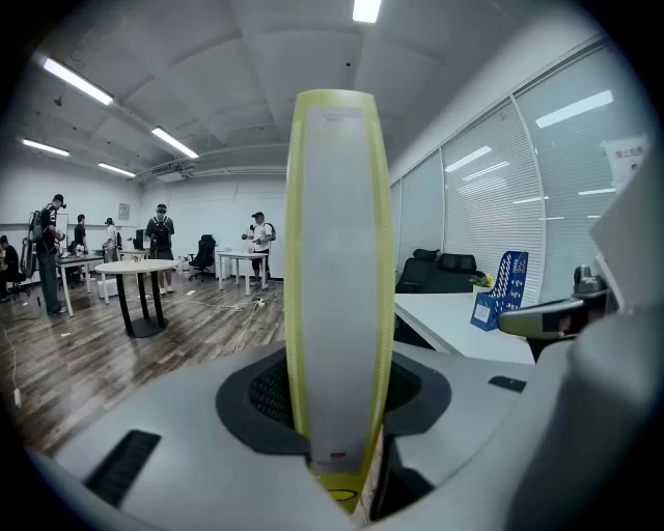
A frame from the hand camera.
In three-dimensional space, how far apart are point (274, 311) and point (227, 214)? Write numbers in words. Two thousand eight hundred five millimetres.
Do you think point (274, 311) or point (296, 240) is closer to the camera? Point (296, 240).
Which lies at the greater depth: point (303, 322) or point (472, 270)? Point (472, 270).
